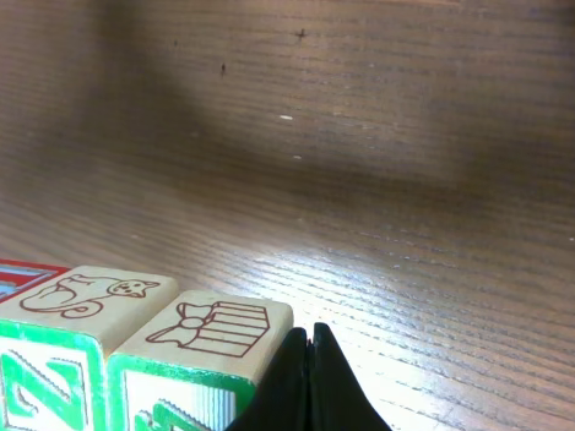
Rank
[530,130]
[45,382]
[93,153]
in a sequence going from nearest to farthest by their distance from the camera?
[45,382] → [530,130] → [93,153]

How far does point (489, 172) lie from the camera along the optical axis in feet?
0.475

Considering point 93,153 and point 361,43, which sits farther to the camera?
point 93,153

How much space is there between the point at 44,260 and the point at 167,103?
0.107 metres

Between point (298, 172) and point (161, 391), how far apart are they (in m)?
0.108

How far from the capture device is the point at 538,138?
139mm

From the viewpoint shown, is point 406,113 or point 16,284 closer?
point 16,284

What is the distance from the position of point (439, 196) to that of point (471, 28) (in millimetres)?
64

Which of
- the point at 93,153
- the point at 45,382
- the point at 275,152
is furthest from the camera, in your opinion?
the point at 93,153

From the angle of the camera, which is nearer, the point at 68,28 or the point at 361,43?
the point at 361,43

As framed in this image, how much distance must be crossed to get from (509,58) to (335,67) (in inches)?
2.55

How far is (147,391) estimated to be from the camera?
0.259ft

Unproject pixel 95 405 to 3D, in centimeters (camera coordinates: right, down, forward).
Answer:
(-4.0, 4.0, 8.3)

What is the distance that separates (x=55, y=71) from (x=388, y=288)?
0.197 metres

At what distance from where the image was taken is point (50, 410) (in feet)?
0.284

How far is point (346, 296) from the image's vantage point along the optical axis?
162 mm

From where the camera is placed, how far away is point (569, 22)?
136 mm

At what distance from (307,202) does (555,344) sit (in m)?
0.106

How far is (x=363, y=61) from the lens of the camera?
158mm

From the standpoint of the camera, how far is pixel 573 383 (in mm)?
137

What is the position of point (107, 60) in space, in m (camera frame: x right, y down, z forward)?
(-0.089, -0.077, 0.197)

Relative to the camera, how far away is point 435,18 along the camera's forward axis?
5.88 inches

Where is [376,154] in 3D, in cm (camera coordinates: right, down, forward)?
(3.6, -2.4, 15.8)
